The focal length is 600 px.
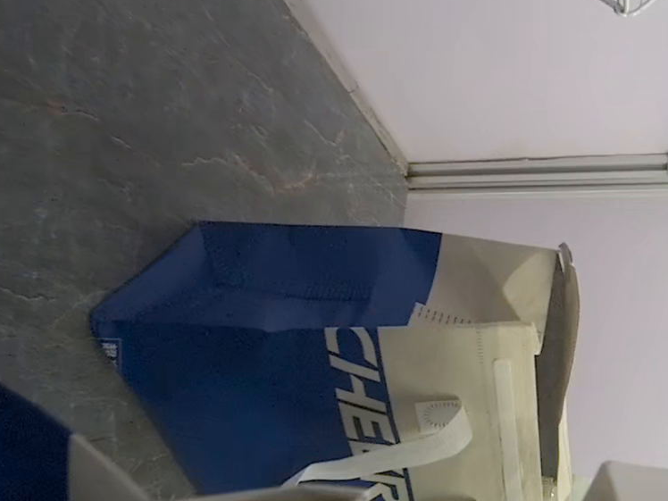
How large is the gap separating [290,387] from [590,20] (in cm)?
45.2

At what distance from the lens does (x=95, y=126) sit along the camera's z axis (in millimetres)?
419

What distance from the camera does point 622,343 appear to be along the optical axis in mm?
689

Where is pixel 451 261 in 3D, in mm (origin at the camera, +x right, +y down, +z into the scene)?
(74, 6, 373)

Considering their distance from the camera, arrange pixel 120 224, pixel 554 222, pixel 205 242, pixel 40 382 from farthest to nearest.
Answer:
pixel 554 222 → pixel 205 242 → pixel 120 224 → pixel 40 382

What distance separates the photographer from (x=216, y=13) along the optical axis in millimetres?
519

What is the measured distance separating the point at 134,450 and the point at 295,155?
287mm

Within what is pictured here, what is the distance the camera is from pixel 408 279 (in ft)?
1.25

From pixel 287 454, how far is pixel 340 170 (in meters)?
0.36

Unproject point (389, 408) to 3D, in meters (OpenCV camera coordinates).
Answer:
(0.031, 0.083, 0.333)

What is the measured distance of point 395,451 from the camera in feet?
1.11

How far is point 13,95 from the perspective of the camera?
1.240 ft

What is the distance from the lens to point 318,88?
2.114 feet

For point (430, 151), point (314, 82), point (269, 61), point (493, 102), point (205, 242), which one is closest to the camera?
point (205, 242)

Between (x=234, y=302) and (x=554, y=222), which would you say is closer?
(x=234, y=302)

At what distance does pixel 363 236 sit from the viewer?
1.341ft

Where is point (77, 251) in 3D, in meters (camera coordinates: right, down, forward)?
(-0.139, 0.005, 0.401)

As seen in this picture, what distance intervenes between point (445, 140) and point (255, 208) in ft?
1.16

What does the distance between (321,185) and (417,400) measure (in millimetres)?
347

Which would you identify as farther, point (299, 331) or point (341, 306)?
point (341, 306)

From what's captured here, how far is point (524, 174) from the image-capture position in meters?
0.80

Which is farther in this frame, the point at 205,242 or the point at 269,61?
the point at 269,61

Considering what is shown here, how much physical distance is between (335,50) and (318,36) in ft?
0.13
